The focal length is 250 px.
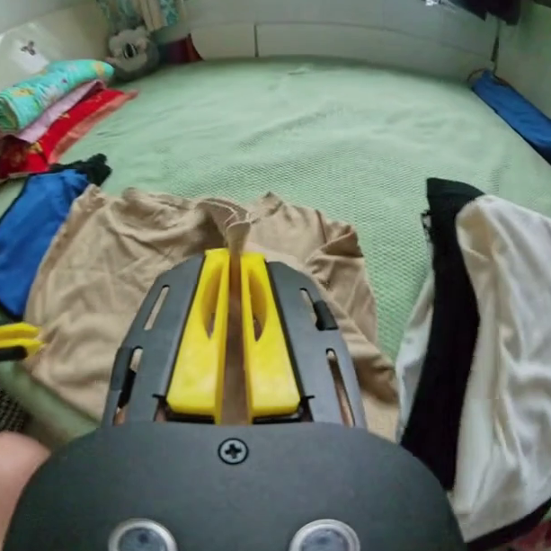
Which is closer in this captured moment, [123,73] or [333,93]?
[333,93]

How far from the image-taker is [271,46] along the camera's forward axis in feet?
3.124

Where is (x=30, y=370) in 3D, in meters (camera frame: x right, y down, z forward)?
(-0.330, 0.139, 0.227)

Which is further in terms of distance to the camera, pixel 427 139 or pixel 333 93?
pixel 333 93

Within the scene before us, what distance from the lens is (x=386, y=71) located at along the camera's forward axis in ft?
2.674

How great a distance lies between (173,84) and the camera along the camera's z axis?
813mm

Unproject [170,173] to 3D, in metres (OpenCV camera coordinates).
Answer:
(-0.199, -0.195, 0.431)

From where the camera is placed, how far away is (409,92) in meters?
0.669

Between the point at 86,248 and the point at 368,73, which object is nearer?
the point at 86,248

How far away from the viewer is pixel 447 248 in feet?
0.647

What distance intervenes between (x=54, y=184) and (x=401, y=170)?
0.671 metres

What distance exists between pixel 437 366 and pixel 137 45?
5.272ft

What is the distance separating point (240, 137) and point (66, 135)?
66.4 cm

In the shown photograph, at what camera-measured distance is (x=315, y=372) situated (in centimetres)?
7.0

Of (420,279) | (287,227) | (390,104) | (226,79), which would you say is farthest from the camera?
(226,79)

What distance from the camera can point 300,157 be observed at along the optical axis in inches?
16.98

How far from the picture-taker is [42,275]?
295mm

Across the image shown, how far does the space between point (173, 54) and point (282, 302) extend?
63.70 inches

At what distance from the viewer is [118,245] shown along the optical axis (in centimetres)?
33.6

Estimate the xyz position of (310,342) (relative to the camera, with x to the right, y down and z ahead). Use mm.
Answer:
(11, 21, 78)

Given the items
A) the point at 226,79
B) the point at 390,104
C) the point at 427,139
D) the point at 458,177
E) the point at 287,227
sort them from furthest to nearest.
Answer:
the point at 226,79, the point at 390,104, the point at 427,139, the point at 458,177, the point at 287,227

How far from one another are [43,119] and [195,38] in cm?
93.5

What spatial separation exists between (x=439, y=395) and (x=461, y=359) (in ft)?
0.108
